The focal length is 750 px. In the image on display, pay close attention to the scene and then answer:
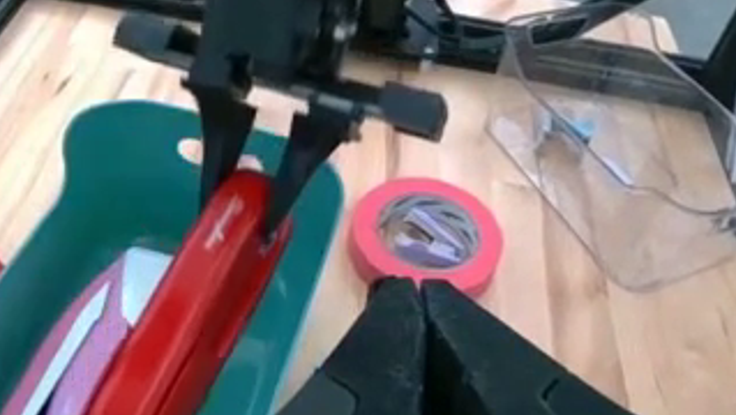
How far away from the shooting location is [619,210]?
0.609 m

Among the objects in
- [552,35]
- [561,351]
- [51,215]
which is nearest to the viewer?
[51,215]

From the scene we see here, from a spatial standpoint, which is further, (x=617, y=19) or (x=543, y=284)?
(x=617, y=19)

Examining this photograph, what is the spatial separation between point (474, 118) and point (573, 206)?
5.42 inches

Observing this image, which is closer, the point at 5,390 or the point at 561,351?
the point at 5,390

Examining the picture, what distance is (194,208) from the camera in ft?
1.749

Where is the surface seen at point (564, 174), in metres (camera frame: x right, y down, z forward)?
(0.174, -0.030, 0.666)

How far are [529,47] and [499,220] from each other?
185 millimetres

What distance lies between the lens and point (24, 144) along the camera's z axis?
1.998 ft

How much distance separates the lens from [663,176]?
2.366 ft

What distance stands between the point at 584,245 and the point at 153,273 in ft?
1.173

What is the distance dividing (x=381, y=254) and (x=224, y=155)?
0.623ft

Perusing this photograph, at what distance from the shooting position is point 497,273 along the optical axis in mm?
600

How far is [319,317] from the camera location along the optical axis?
0.542 metres

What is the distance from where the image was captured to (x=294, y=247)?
504 mm

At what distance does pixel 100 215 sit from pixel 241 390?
0.154 meters

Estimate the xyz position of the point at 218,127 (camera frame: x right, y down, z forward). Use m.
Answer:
(-0.080, -0.043, 0.397)

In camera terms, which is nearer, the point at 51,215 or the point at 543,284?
the point at 51,215

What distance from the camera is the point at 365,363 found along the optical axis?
7.8 centimetres

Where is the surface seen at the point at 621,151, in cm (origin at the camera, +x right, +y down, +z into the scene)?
(25.0, -5.6, 73.9)

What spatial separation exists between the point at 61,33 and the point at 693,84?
2.107ft

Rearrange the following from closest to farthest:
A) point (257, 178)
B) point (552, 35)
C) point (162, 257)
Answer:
point (257, 178) < point (162, 257) < point (552, 35)

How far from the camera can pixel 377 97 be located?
1.227 ft
